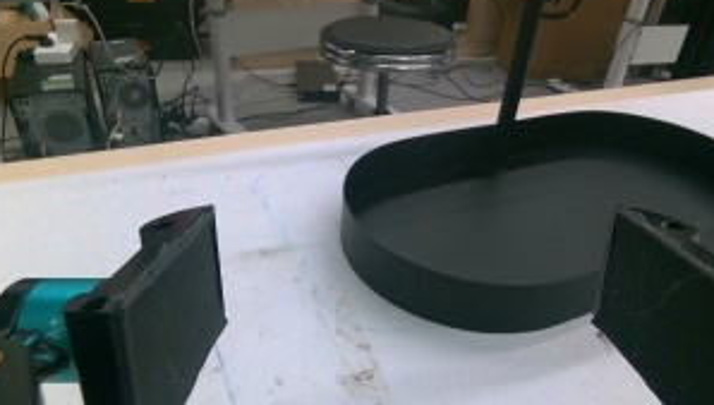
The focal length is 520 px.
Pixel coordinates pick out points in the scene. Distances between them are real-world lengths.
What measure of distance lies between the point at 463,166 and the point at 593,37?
243.7 centimetres

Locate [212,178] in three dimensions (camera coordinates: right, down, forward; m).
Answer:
(-0.099, -0.016, 0.357)

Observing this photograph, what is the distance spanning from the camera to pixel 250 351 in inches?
8.95

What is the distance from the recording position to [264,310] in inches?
9.86

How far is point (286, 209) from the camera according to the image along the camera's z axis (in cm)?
32.8

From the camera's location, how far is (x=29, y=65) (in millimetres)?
1415

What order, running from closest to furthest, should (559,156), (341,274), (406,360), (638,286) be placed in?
(638,286) < (406,360) < (341,274) < (559,156)

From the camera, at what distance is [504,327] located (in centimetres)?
24.1

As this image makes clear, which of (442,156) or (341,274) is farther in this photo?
(442,156)

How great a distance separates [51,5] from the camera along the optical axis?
7.381 ft

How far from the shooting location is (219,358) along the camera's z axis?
0.732 ft

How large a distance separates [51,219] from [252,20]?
5.585ft

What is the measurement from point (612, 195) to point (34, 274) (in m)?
0.361

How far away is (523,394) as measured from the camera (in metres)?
0.213

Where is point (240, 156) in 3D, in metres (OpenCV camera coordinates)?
(-0.085, -0.033, 0.387)

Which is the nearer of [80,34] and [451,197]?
[451,197]

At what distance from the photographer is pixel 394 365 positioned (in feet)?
0.735

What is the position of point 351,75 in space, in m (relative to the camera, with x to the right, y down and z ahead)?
(-0.026, -0.562, 2.352)

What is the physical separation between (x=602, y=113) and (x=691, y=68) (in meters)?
1.334

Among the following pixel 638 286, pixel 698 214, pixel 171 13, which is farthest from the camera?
pixel 171 13

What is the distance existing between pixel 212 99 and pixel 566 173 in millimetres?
1835

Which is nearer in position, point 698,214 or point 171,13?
point 698,214

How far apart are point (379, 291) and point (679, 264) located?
0.617ft
